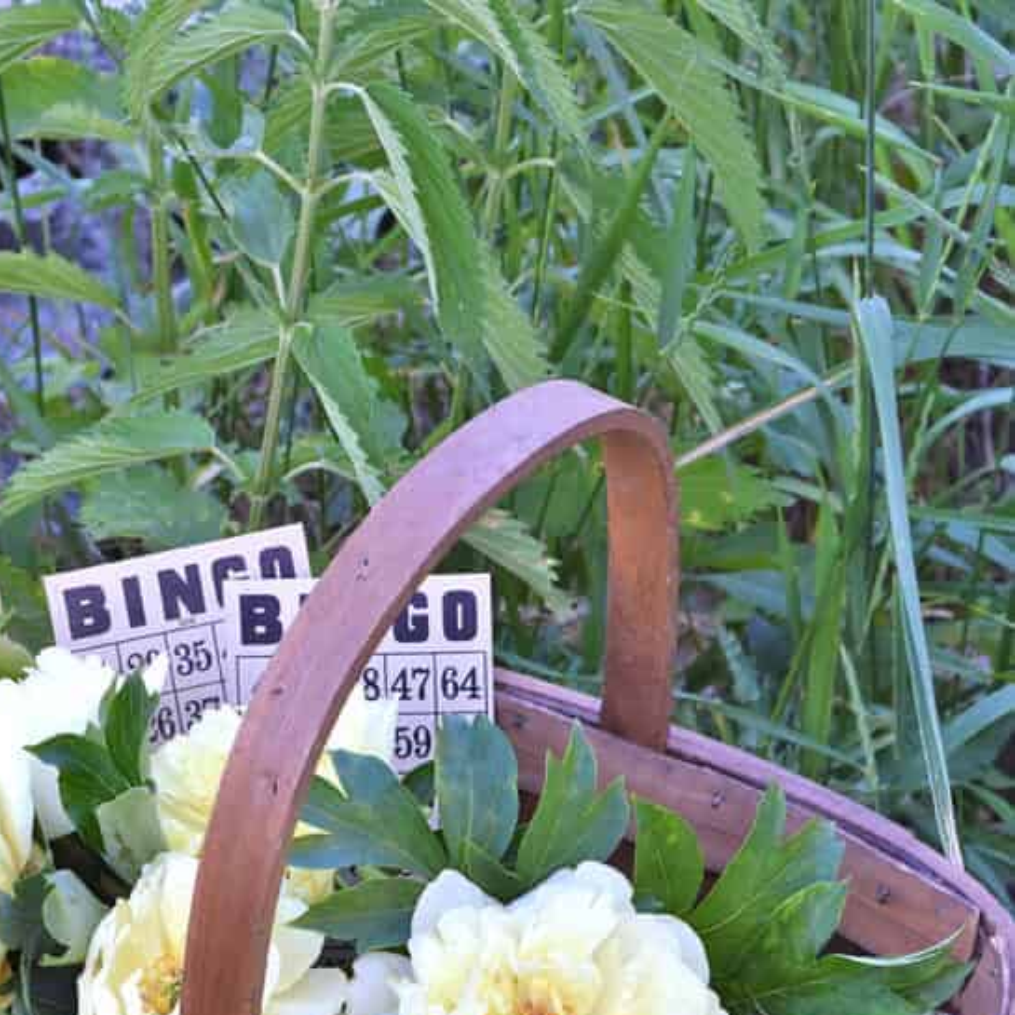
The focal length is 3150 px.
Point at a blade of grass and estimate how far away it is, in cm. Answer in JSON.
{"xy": [907, 565], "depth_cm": 159.0}
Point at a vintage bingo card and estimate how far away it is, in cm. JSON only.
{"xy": [401, 660], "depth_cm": 155.8}
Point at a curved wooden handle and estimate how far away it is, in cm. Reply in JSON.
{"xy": [334, 671], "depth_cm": 124.8}
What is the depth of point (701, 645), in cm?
212.6
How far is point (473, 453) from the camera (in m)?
1.292
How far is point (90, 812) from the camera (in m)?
1.421
